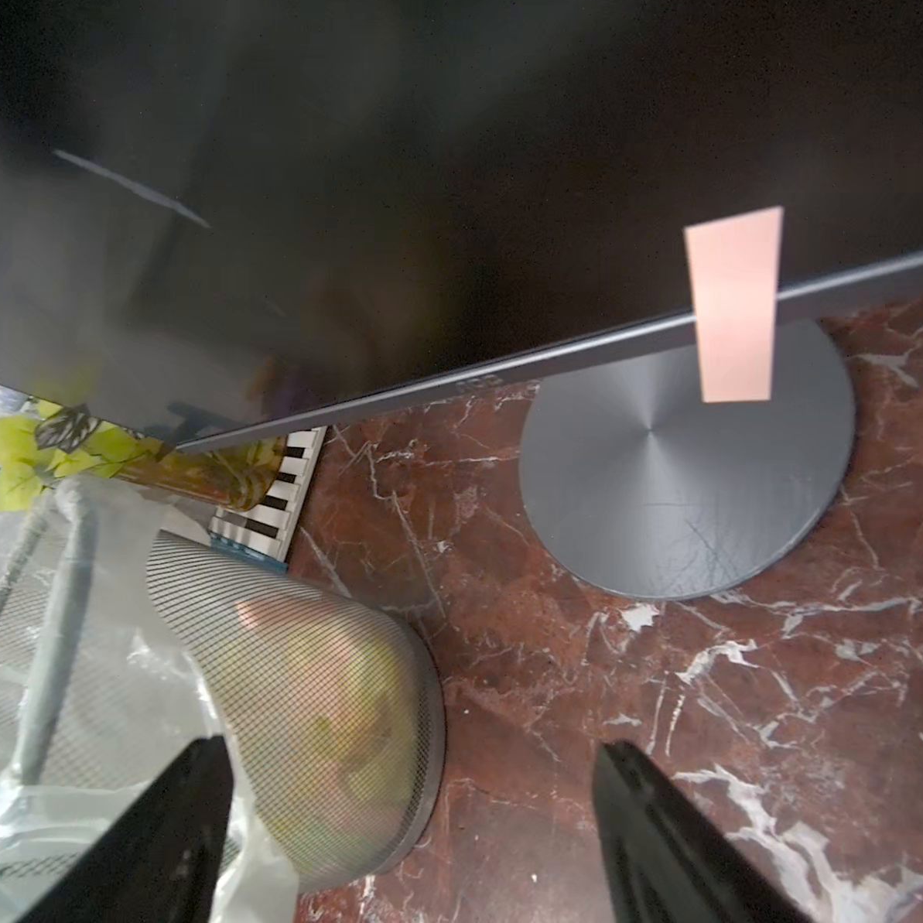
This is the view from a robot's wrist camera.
The gap from the gripper tips to the pink sticky note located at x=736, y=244 is around 13.5 centimeters.
